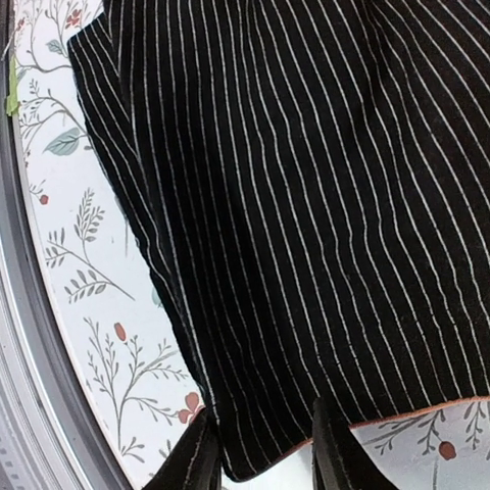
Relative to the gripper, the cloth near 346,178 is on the right.
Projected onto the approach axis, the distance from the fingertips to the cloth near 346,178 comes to 0.037 m.
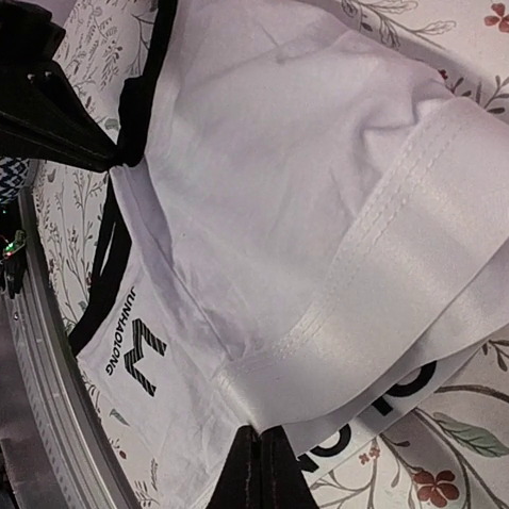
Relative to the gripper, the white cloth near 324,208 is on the right.
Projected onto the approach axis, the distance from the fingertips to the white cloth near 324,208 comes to 0.037 m.
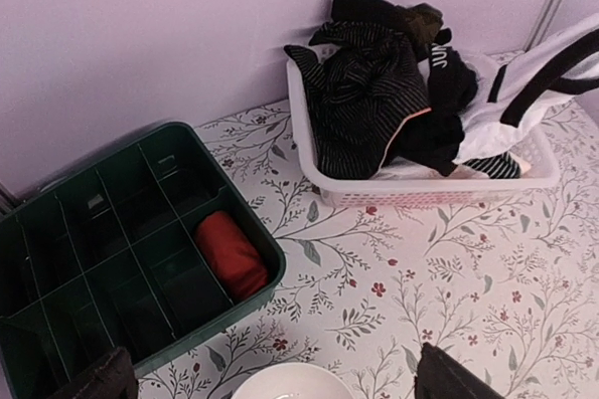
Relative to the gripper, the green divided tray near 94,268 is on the left.
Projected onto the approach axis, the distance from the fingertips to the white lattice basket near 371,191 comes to 0.230 m.
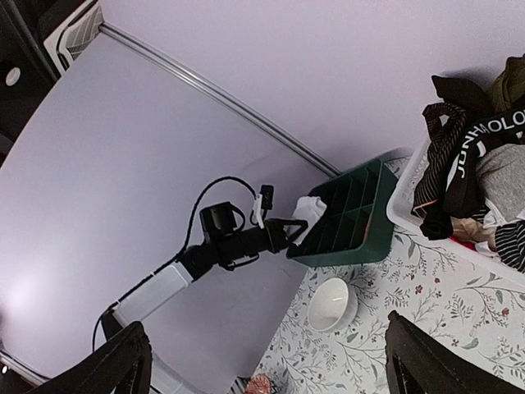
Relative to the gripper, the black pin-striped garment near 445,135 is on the right.
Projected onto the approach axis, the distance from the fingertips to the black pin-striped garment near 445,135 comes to 0.296 m.
